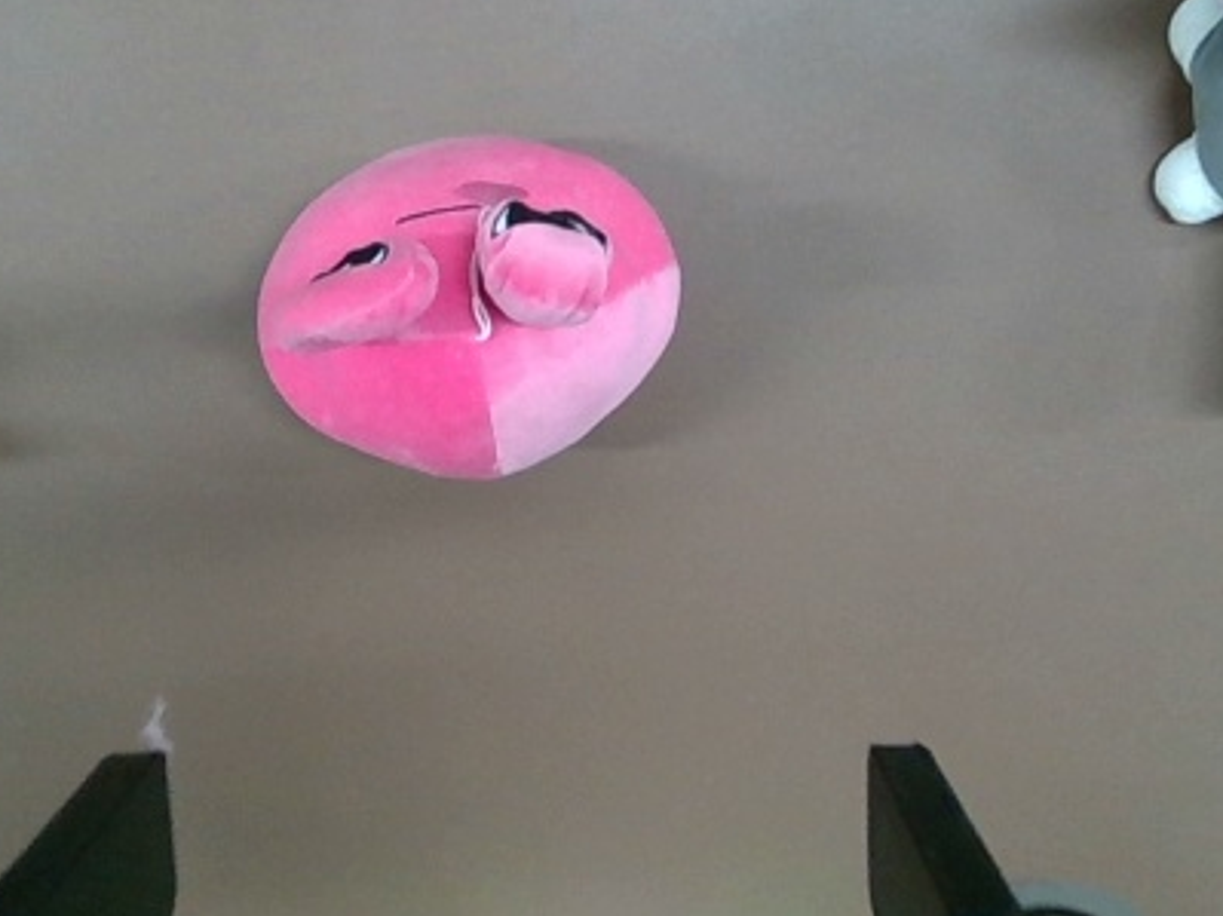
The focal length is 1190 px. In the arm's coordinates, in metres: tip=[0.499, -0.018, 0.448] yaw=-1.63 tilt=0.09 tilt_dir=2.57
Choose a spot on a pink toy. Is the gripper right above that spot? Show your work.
Pink toy: pixel (464, 304)
Where the gripper would land: (600, 330)
Error right in the image: about -0.051 m
Error up in the image: about 0.015 m
Image right, in the arm's axes = (cos(yaw), sin(yaw)) = (cos(-1.63), sin(-1.63)) = (-0.059, -0.998)
Image up, in the arm's axes = (-sin(yaw), cos(yaw)) = (0.998, -0.059)
Move = error right * image right + error up * image up = -0.051 * (-0.059, -0.998) + 0.015 * (0.998, -0.059) = (0.018, 0.050) m
New position = tip + move = (0.499, -0.018) + (0.018, 0.050) = (0.517, 0.032) m
Distance to move = sqrt(0.018^2 + 0.050^2) = 0.053 m
Lined up (within 0.02 m)? 0.053 >= 0.02, so no
